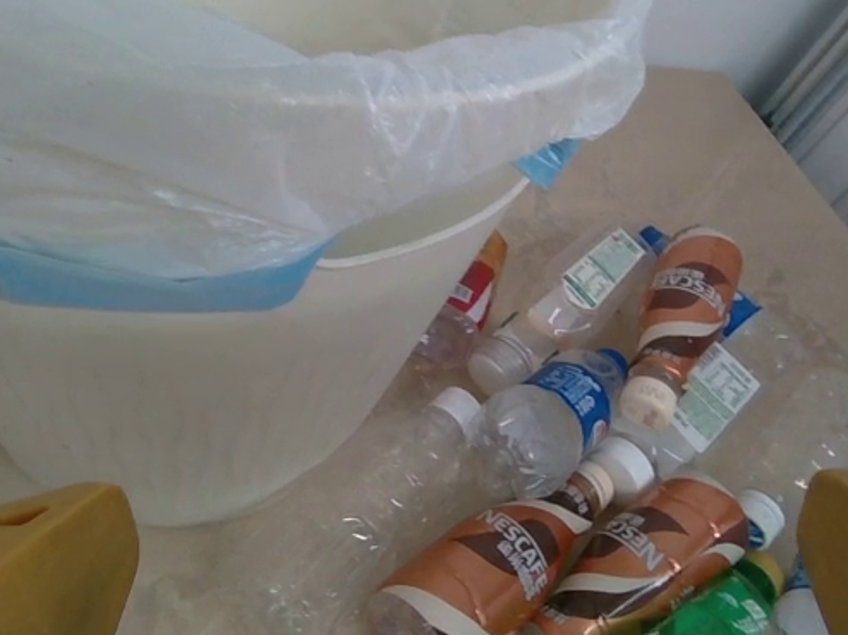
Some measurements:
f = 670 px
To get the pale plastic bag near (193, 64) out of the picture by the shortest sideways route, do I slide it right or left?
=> Left
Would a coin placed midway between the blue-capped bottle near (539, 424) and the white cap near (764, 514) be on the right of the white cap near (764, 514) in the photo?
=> No
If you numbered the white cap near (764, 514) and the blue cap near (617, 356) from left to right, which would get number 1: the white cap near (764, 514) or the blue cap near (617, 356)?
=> The blue cap
